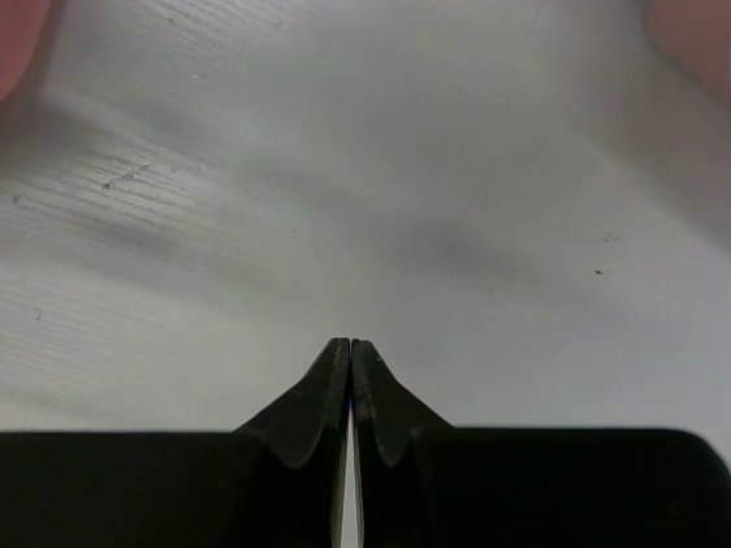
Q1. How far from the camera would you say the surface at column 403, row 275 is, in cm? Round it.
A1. It's about 23 centimeters away.

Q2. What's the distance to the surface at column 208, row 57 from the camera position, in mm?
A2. 183 millimeters from the camera.

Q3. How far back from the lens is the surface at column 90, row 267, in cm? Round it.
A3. Close to 21 centimeters.

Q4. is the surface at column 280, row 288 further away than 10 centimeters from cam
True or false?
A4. True.

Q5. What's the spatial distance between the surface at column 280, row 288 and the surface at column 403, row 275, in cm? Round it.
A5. I'd say 5 centimeters.

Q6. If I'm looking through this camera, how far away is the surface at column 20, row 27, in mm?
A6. Depth: 162 millimeters.

